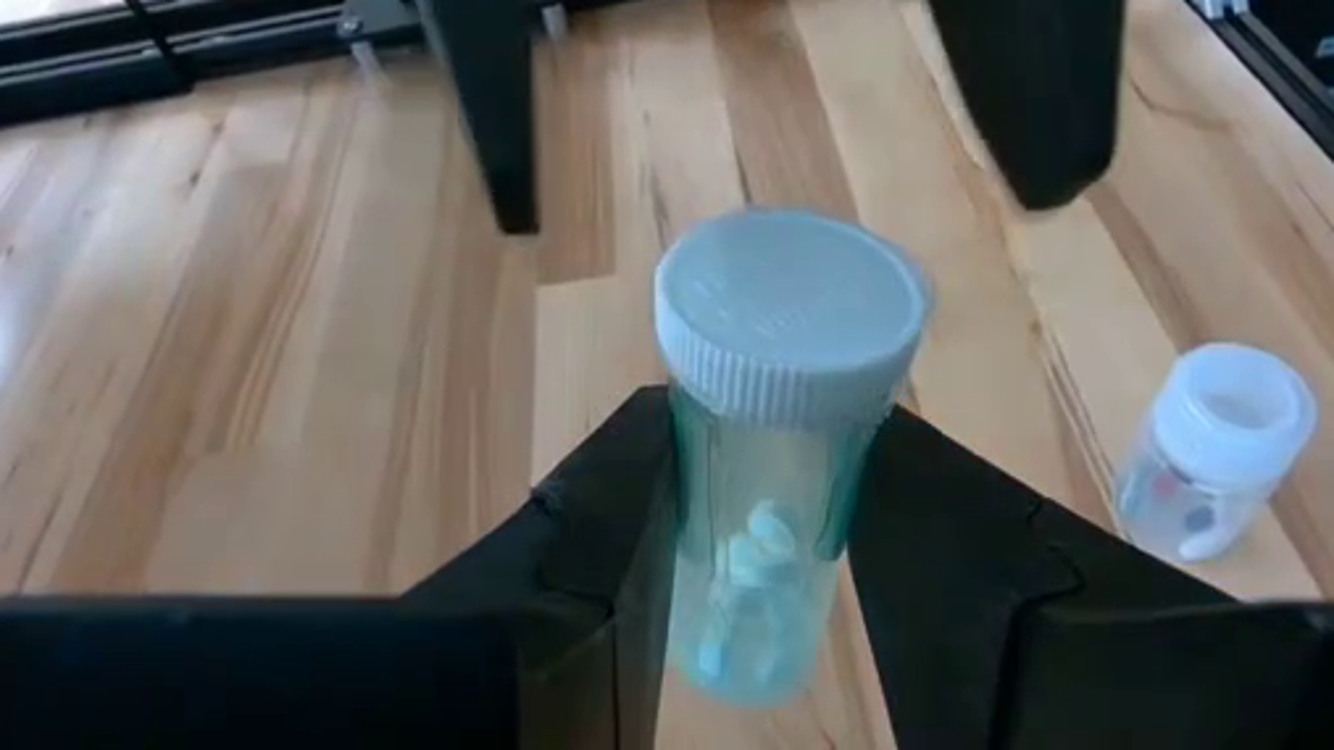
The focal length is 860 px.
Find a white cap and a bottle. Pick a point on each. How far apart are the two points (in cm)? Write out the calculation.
White cap: pixel (790, 298), depth ≈ 8.6 cm
Bottle: pixel (1230, 422), depth ≈ 20.8 cm
Offset in the image plane ≈ 12.6 cm
Depth offset = 20.8 - 8.6 = 12.2 cm
Distance = √(offset in the image plane² + depth offset²) = √(12.6² + 12.2²) = 17.5 cm
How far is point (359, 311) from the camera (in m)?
0.359
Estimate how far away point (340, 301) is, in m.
0.365
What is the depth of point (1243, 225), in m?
0.323
